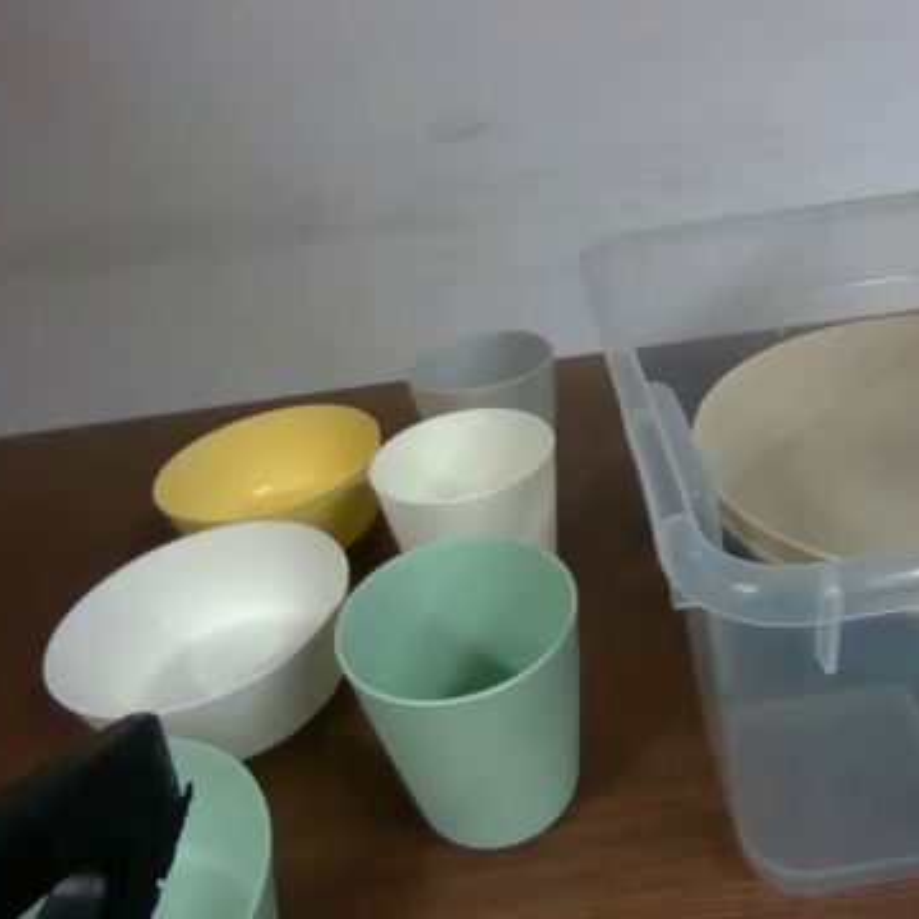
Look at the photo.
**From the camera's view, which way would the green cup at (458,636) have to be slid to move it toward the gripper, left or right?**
right

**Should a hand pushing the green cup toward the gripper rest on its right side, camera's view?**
no

